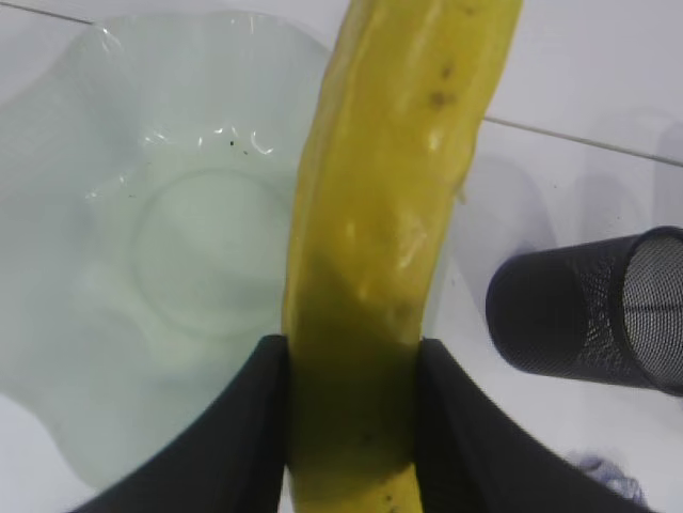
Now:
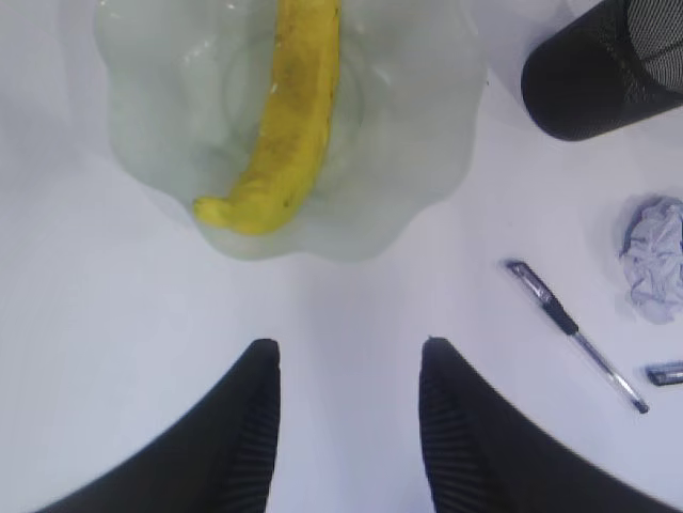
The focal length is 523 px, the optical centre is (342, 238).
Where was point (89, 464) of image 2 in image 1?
out of view
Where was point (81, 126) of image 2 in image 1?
out of view
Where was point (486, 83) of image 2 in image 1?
[452, 282]
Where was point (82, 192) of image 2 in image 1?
out of view
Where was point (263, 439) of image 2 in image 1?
on the gripper
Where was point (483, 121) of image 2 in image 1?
[440, 322]
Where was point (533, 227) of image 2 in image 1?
hidden
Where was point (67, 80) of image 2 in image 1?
out of view
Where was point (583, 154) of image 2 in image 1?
[533, 388]
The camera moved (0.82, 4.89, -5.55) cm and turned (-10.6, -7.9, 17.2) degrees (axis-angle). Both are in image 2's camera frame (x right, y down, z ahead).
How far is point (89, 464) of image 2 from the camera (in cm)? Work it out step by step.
Same point in image 1: out of view, so can't triangulate
Depth ≈ 30.4 cm
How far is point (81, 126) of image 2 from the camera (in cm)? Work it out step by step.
Same point in image 1: out of view, so can't triangulate
Depth ≈ 31.3 cm
